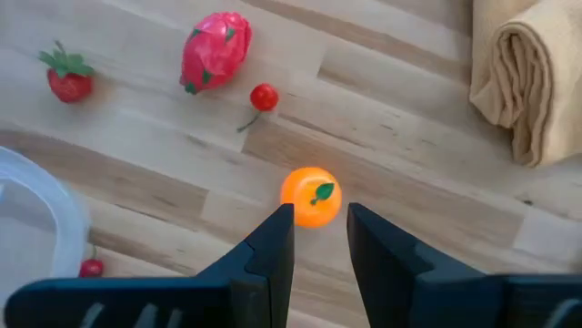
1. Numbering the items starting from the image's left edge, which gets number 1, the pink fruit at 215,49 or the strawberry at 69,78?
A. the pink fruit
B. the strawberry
B. the strawberry
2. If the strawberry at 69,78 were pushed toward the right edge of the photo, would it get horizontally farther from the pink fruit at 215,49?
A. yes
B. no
B. no
